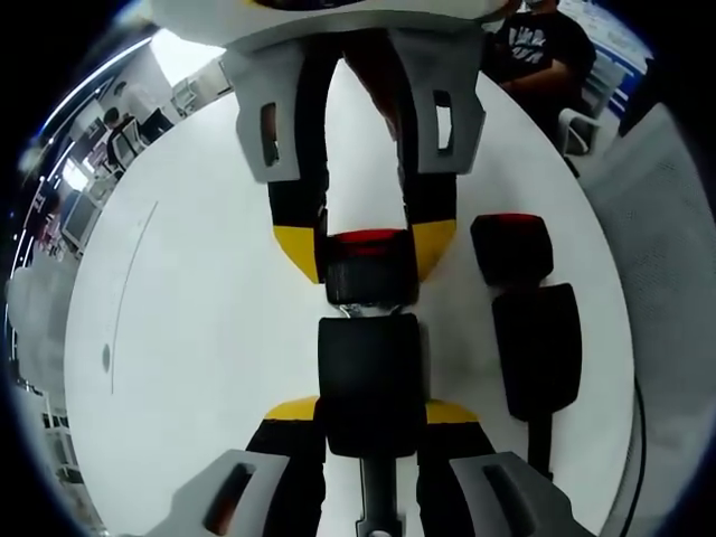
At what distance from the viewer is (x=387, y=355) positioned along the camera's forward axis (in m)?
0.105

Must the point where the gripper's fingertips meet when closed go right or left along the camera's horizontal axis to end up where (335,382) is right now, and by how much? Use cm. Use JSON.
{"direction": "left", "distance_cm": 2.0}

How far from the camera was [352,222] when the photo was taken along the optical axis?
0.566 feet

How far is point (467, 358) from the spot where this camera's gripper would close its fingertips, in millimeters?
58

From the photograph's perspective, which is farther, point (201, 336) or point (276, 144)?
point (201, 336)

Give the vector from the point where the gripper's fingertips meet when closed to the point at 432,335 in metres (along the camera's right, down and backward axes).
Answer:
(0.034, -0.028, -0.022)

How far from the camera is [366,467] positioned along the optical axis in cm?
9.4

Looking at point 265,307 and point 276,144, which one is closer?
point 276,144

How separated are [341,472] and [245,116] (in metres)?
0.190

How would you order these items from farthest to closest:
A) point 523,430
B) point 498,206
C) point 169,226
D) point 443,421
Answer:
1. point 169,226
2. point 498,206
3. point 523,430
4. point 443,421

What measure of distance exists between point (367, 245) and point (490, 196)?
4.83 inches

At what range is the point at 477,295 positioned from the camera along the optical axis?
14.2 cm

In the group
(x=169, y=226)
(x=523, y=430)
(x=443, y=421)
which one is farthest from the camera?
(x=169, y=226)

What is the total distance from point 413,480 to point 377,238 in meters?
0.147

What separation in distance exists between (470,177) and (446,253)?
8.4cm

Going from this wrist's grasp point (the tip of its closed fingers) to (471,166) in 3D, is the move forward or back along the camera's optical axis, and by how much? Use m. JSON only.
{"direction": "back", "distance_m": 0.033}

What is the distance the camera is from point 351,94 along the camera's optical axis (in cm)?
26.0

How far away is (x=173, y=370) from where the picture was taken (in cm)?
14.4

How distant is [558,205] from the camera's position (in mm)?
162

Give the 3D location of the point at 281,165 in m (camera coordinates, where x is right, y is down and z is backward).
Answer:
(-0.036, -0.049, -0.083)

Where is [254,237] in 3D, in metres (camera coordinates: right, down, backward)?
(-0.097, -0.039, -0.179)

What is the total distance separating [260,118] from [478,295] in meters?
0.152

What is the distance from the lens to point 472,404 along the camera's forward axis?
0.390 ft

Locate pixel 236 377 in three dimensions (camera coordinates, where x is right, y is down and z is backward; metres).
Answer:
(-0.094, 0.066, -0.139)

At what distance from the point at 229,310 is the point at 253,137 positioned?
0.131 m

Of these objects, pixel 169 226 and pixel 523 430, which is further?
pixel 169 226

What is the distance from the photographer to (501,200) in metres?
0.168
